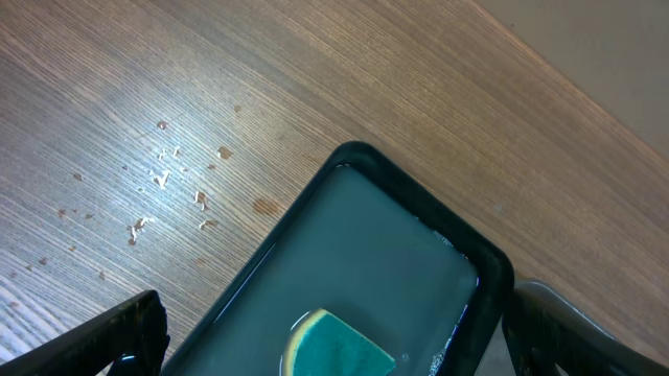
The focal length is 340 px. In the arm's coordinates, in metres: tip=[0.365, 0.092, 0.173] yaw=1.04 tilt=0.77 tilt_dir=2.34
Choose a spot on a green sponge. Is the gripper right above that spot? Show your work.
Green sponge: at (328, 350)
Where the gripper would land: (276, 293)
Gap right in the image ≈ 0.036 m
Gap up in the image ≈ -0.037 m
Image right, in the arm's axes = (cos(yaw), sin(yaw)) = (cos(1.04), sin(1.04)) = (0.506, 0.862)
Image up, in the arm's axes = (-sin(yaw), cos(yaw)) = (-0.862, 0.506)
Move = gap right × image right + gap up × image up = 0.036 × (0.506, 0.862) + (-0.037) × (-0.862, 0.506) = (0.050, 0.012) m
New position = tip + move = (0.365, 0.092) + (0.050, 0.012) = (0.415, 0.104) m
Distance to move = √(0.050² + 0.012²) = 0.051 m
Lined up (within 0.02 m)? 0.051 ≥ 0.02, so no
